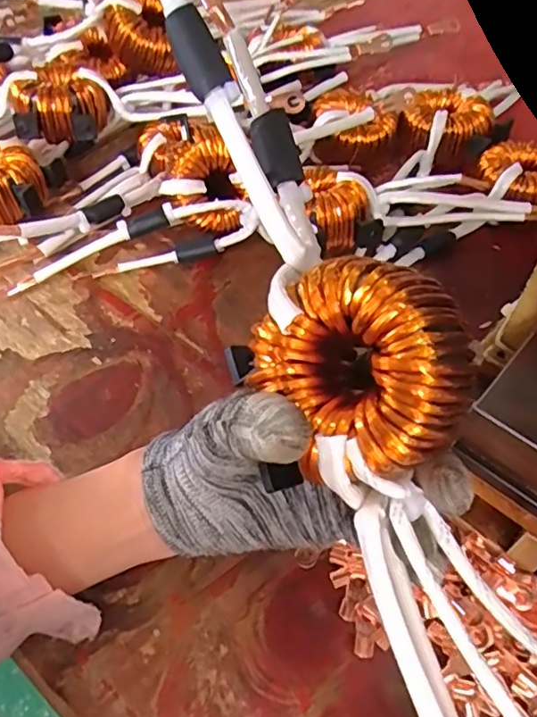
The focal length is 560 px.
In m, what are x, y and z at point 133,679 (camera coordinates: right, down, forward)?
(-0.065, 0.154, 0.269)

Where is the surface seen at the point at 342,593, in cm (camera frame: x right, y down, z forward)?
(3.9, 12.2, 29.0)

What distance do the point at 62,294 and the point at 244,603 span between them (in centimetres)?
26.3

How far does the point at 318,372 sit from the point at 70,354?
24.1cm

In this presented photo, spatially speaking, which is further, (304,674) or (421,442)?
(304,674)

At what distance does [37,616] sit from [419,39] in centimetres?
63.5

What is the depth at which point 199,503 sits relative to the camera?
239 millimetres

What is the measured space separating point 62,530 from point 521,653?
22.7 cm

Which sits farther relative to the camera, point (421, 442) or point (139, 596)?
point (139, 596)

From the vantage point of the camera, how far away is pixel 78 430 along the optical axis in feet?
1.150

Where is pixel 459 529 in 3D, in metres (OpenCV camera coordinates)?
(0.104, 0.093, 0.302)

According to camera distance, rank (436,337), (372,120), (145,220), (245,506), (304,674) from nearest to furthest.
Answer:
(436,337) < (245,506) < (304,674) < (145,220) < (372,120)

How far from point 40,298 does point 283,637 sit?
0.971 ft

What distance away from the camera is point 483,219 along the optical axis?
43.8 centimetres

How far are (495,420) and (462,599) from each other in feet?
0.333

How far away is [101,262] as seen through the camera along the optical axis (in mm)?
439

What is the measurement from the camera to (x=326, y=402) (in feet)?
0.646

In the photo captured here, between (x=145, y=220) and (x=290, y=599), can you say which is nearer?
(x=290, y=599)

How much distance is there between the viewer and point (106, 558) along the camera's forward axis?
10.38 inches

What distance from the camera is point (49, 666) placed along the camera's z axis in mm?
272

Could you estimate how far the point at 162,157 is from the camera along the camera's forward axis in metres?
0.452

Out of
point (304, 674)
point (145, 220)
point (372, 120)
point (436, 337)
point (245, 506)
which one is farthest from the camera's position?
point (372, 120)

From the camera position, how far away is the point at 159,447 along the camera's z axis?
25.5 centimetres
